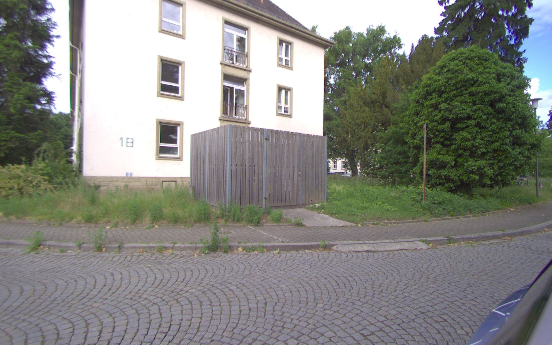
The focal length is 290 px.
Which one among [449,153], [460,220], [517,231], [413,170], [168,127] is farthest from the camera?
[168,127]

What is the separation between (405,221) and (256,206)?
14.2ft

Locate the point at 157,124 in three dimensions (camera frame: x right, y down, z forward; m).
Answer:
(-6.50, -2.42, 16.15)

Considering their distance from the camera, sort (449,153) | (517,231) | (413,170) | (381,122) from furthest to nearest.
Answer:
1. (381,122)
2. (413,170)
3. (449,153)
4. (517,231)

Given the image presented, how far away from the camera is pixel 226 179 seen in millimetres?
8369

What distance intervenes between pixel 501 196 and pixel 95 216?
55.3 feet

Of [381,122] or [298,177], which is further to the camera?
[381,122]

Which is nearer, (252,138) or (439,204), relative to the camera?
(252,138)

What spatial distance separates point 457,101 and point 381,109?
11.9 meters

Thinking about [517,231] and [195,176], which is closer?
[517,231]

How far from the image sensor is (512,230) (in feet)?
24.2

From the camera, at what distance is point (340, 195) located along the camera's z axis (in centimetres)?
1068

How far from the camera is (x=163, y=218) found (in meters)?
7.46

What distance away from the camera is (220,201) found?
8743 millimetres

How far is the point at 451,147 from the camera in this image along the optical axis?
1274cm

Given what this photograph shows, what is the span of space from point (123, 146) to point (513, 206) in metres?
18.5

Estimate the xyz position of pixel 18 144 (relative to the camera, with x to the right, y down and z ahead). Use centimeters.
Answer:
(-1251, -119, 1406)

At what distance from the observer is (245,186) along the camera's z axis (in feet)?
28.3

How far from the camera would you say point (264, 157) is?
9040 mm

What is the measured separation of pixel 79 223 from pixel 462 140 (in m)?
14.4

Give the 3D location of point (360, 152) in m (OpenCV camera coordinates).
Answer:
(7.12, -1.27, 23.12)

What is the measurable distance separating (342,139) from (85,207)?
20.8m

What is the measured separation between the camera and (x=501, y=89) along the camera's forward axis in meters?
11.2
